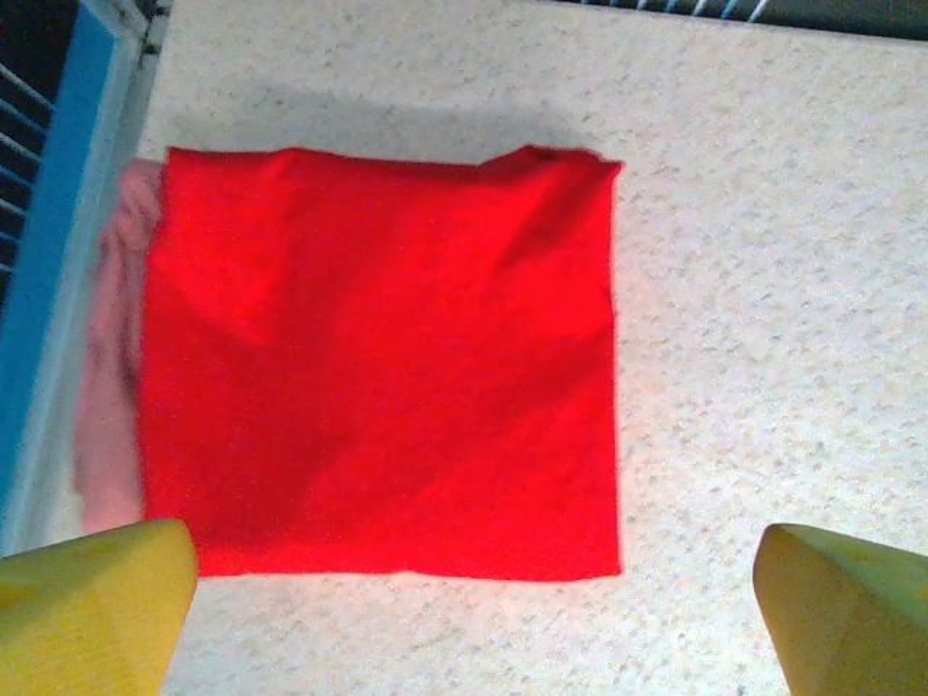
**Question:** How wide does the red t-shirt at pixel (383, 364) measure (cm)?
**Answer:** 23

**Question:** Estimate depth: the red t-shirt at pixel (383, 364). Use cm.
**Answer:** 27

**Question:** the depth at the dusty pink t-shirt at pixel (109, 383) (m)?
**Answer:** 0.28

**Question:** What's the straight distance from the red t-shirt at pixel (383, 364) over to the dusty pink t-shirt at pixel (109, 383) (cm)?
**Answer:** 14

